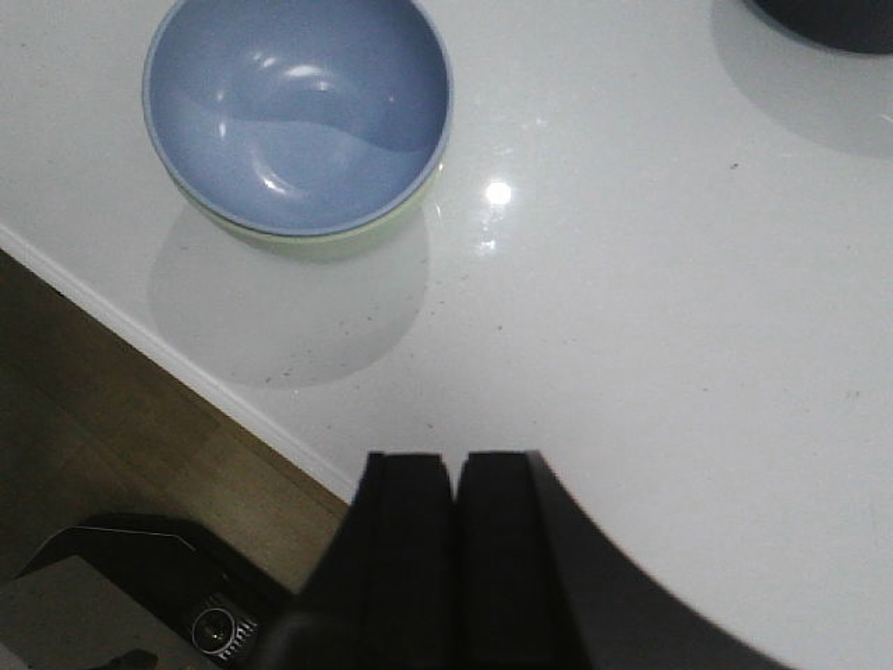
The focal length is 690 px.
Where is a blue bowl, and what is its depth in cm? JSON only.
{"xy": [296, 112], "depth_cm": 35.7}
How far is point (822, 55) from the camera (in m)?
0.43
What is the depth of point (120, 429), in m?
1.05
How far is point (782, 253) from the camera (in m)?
0.37
